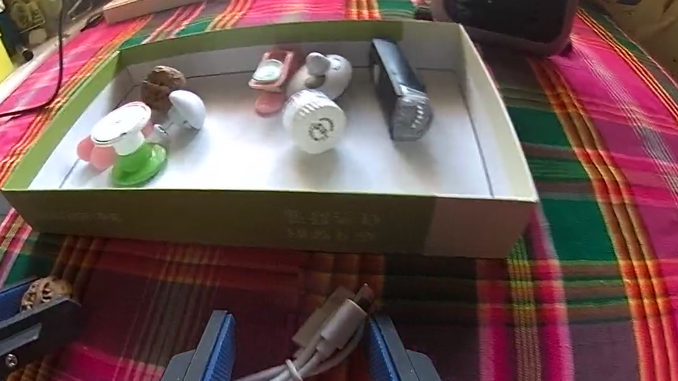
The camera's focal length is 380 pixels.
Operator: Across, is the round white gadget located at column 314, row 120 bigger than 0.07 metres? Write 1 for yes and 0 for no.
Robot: 0
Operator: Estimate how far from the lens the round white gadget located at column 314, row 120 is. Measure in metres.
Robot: 0.166
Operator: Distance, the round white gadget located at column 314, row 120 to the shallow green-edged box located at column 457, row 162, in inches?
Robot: 2.8
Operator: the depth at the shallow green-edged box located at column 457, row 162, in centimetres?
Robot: 16.7
